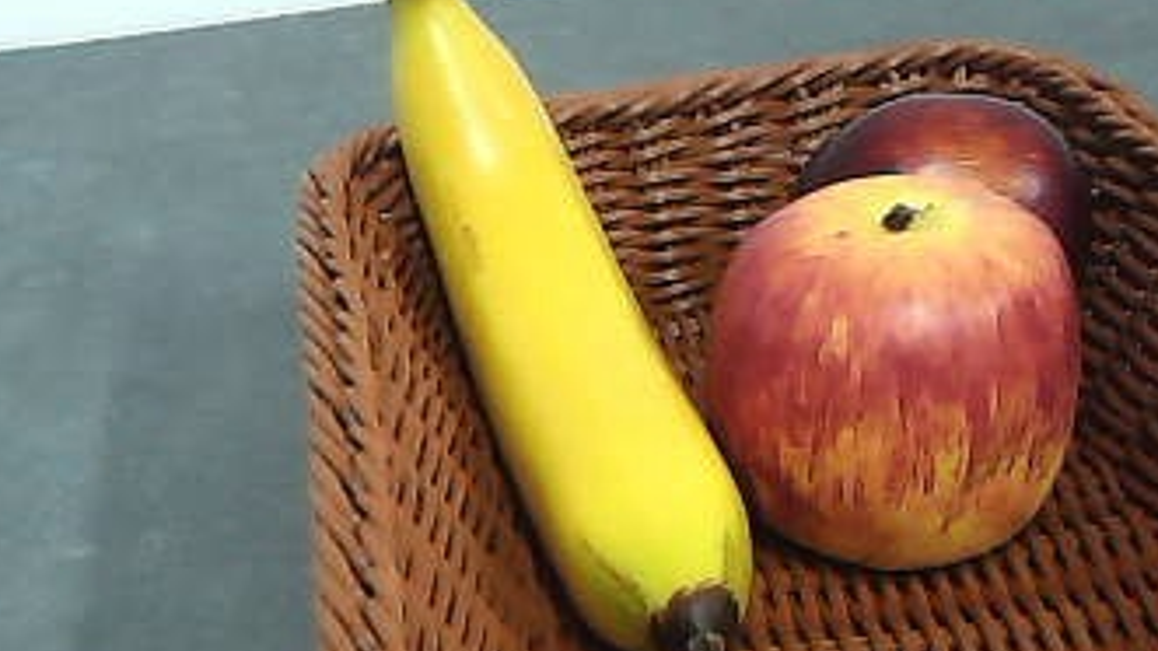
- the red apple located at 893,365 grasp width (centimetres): 6.7
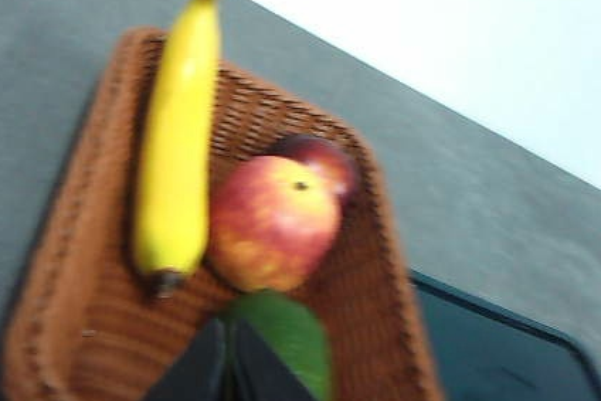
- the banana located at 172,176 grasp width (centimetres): 3.7
